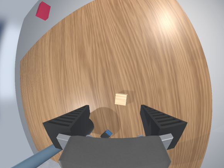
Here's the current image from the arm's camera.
distance from the block at <121, 99> to the plug at <106, 134> is roughly 122 millimeters
Between the point at <133, 26> and the point at <92, 60>, the distance is 162 millimeters.
Measured point to point, the point at <140, 102> and the point at <180, 62> are 151 millimeters apart.
From the point at <70, 71> to the point at <209, 93> it is 458 millimeters.
Measured from the camera, the farther of the point at <133, 26> and the point at <180, 62> is the point at <133, 26>.
The distance from the camera to the plug at <106, 134> is 262 millimeters.
Seen from the camera, the block at <121, 99> lies at a depth of 241 millimeters.
The depth offset of the point at <70, 71> relative to the point at <113, 112> is 50 millimeters.
